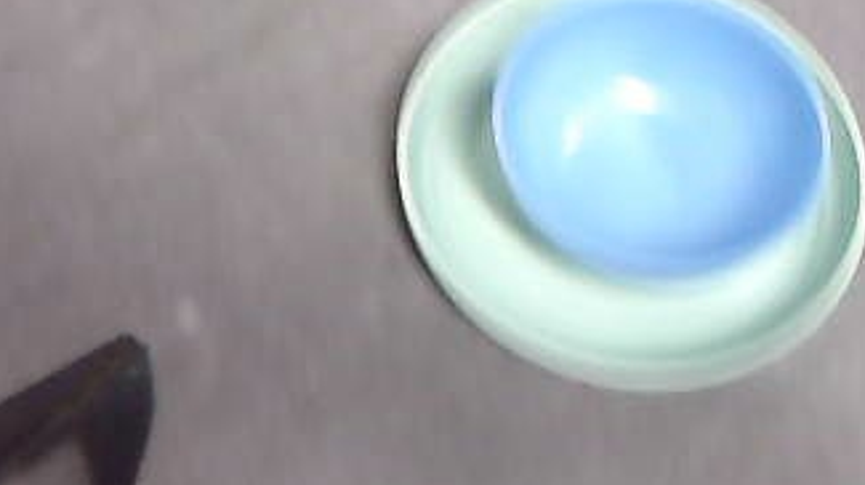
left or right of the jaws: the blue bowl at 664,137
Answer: Right.
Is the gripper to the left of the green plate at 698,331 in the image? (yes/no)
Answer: Yes.
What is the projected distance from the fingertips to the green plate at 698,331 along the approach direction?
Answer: Approx. 12.4 inches.
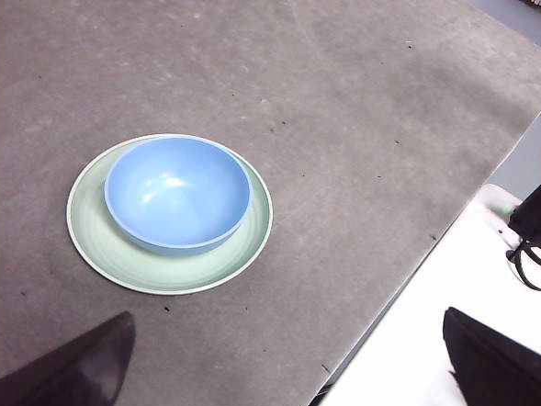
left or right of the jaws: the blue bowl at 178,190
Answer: Left.
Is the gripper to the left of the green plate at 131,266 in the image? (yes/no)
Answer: No.
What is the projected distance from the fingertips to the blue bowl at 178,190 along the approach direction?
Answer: Approx. 13.3 inches.
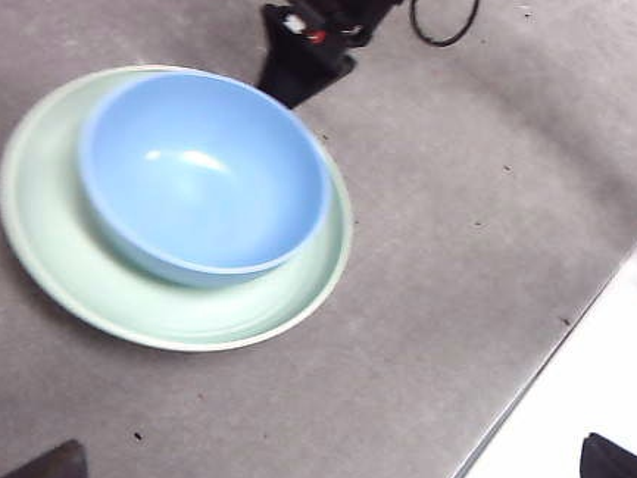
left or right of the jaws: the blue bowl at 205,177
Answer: Left.
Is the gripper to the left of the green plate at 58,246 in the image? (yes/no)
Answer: No.
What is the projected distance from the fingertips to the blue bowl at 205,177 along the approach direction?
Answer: Approx. 14.1 inches.
